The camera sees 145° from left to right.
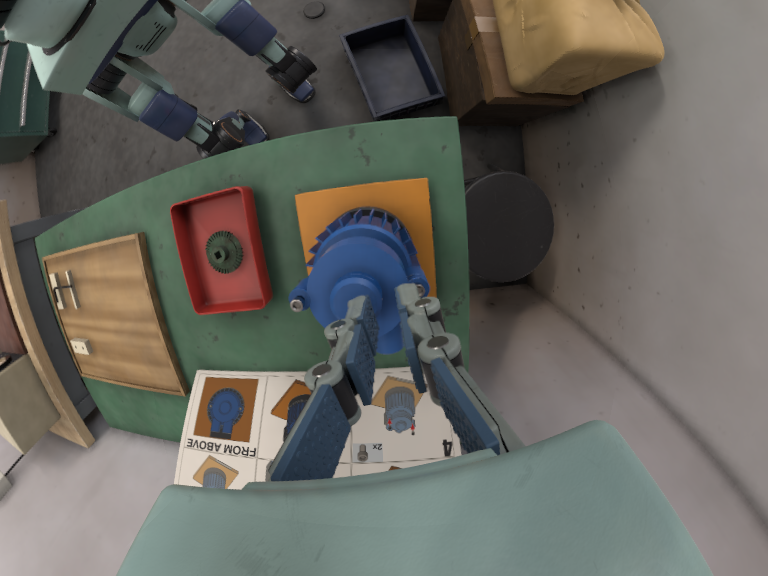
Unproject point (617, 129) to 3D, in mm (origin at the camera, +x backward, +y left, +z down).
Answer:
(-510, -563, -382)

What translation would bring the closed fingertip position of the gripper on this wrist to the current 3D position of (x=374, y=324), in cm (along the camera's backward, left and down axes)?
(-0.8, 0.7, 0.2)

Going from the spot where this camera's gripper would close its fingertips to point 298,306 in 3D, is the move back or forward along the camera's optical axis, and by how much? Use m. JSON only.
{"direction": "forward", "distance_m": 0.048}

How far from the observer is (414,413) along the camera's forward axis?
389mm

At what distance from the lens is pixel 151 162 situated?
3.429ft

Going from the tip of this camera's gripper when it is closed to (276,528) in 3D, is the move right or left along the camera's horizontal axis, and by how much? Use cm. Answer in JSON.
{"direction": "left", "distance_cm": 1.9}

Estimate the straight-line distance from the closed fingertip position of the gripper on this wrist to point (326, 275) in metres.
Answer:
0.070

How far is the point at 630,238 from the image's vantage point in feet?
1.827

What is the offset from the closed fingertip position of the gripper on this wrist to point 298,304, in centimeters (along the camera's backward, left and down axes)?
(-4.8, 6.4, -0.7)

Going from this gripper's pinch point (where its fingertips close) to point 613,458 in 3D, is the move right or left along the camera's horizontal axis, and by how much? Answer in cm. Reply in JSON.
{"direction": "right", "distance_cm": 3.1}

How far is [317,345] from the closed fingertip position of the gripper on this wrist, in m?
0.287

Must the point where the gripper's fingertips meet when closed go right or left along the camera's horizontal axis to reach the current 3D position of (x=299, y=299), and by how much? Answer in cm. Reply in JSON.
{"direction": "left", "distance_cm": 6.3}

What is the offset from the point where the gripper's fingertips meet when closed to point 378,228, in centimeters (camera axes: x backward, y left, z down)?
(-8.8, 0.6, -7.0)

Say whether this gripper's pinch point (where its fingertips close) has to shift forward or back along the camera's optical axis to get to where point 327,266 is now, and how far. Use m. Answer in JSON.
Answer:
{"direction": "forward", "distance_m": 0.045}

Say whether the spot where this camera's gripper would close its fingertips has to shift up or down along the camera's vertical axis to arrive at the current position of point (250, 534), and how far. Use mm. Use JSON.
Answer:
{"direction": "down", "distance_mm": 21}

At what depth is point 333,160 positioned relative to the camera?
1.140 ft

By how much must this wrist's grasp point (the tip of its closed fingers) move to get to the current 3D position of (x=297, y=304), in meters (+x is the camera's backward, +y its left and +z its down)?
(-0.048, 0.065, -0.007)
